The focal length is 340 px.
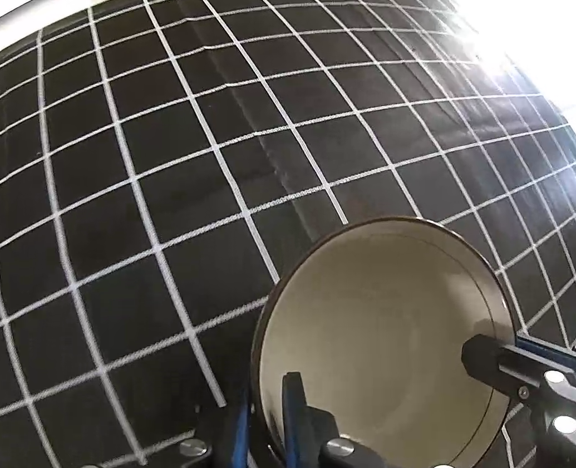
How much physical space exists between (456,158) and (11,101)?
1.131 ft

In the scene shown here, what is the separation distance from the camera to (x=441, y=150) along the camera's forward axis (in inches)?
9.07

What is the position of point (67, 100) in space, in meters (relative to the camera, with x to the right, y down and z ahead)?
(-0.153, -0.104, 0.196)

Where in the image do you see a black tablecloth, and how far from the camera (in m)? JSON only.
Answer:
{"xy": [93, 230], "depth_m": 0.166}

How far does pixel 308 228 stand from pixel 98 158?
13.3cm

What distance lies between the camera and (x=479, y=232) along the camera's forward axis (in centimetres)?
21.1

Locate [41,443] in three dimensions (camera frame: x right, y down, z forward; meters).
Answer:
(-0.129, 0.104, 0.119)

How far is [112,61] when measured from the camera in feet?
0.704

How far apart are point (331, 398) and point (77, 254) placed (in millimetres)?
148

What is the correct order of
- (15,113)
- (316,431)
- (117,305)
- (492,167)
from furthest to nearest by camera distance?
(492,167)
(15,113)
(117,305)
(316,431)

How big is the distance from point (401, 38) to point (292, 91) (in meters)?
0.152

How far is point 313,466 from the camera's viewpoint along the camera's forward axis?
67 mm

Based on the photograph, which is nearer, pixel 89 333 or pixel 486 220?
pixel 89 333

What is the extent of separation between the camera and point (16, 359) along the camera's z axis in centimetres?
13.2

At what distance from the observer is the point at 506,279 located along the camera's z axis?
203 millimetres

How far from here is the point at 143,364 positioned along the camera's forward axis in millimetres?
147

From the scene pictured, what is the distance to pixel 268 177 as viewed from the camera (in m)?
0.195

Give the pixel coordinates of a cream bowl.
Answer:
(383,347)

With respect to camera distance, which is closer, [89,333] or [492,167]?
[89,333]
